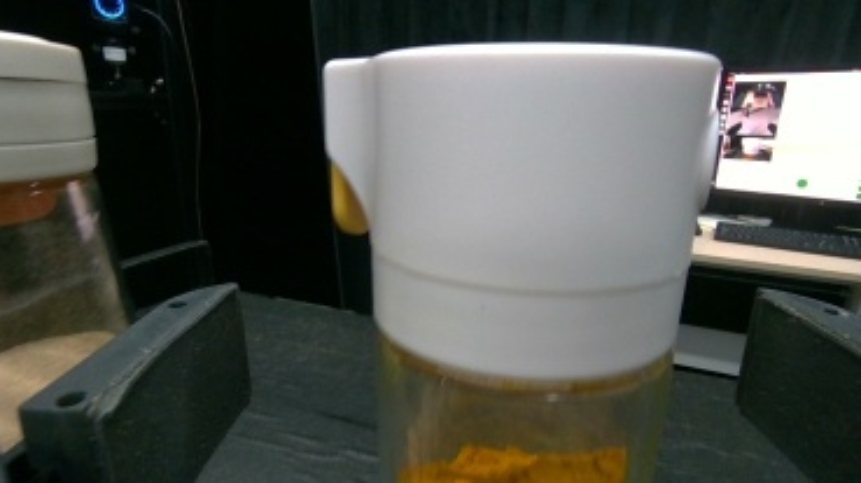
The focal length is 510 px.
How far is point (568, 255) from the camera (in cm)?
7.1
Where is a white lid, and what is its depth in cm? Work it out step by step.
Location: (22, 108)
Endpoints: (23, 36), (23, 178)
Span in the image = 178 - 36 = 142 px
Actual span ≈ 3.6 cm
Distance from the camera = focal length × actual span / span in the image = 510 × 3.6 / 142 = 12.9 cm
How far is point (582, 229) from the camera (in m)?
0.070
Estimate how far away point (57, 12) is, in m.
0.996
